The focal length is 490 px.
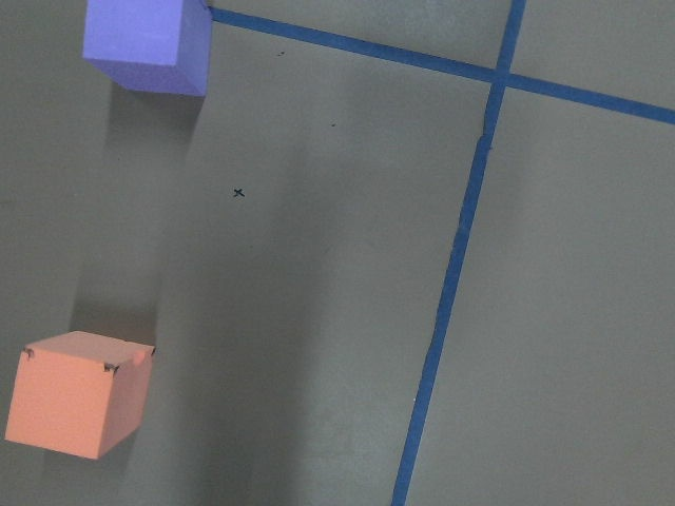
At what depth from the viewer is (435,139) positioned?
35.3cm

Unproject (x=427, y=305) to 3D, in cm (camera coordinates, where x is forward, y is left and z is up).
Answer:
(35.3, -6.4, -3.9)

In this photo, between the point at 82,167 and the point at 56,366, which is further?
the point at 82,167

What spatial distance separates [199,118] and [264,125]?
48 mm

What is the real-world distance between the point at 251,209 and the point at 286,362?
11.5 centimetres

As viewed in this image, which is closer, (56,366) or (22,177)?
(56,366)

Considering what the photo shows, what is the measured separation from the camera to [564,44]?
1.152ft

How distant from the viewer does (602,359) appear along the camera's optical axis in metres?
0.351

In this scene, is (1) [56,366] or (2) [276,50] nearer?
(1) [56,366]

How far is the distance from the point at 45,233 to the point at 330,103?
0.230 metres

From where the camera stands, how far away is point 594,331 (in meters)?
0.351

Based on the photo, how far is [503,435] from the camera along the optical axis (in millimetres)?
353

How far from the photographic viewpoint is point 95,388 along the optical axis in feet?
0.970

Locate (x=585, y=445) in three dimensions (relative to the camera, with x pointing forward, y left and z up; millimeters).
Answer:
(351, -178, -140)

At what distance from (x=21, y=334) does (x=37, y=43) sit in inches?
8.51

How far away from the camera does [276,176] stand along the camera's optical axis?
1.167 ft

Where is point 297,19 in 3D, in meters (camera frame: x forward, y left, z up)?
(0.355, 0.030, 0.169)

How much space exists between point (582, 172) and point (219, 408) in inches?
12.36

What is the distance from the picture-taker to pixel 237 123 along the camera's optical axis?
0.356 metres

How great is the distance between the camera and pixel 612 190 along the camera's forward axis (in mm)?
351

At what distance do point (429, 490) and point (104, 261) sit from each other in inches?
11.43
